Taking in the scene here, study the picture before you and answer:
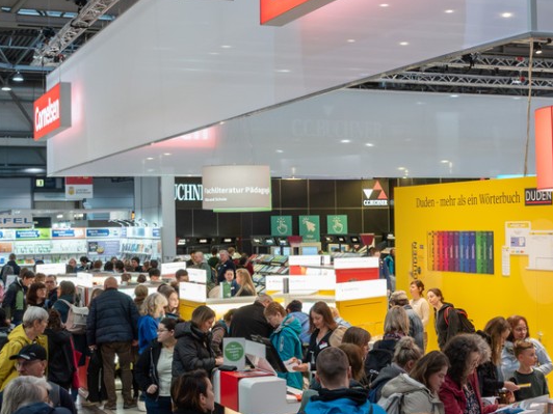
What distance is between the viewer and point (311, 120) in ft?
45.4

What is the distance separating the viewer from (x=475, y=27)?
4686 mm

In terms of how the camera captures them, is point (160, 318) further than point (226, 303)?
No

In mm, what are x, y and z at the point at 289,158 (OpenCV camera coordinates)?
(198, -709, 14081)

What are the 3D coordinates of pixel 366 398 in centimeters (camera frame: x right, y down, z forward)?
(39, 84, 421)

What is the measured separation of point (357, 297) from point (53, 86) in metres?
5.58

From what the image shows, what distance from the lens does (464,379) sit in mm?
5132

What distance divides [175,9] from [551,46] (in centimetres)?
907

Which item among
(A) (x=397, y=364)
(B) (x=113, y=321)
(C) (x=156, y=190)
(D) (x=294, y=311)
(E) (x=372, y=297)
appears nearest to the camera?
(A) (x=397, y=364)

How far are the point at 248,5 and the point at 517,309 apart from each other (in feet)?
15.3

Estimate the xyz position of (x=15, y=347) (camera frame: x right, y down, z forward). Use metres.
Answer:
(-1.71, 0.93, 6.69)

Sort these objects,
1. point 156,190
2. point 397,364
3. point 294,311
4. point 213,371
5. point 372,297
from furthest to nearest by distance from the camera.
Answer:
point 156,190 → point 372,297 → point 294,311 → point 213,371 → point 397,364

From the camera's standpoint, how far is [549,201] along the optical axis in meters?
9.83

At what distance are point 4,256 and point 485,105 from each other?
12.4 meters

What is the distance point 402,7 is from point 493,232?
5.75 m

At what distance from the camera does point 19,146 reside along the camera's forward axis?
39.3m

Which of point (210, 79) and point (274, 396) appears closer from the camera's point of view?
point (274, 396)

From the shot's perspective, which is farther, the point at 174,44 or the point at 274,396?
the point at 174,44

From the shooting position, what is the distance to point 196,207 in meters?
27.9

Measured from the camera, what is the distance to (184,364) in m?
6.86

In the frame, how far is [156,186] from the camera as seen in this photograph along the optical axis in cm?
3144

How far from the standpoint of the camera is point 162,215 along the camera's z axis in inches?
1055

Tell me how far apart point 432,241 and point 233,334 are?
458 centimetres
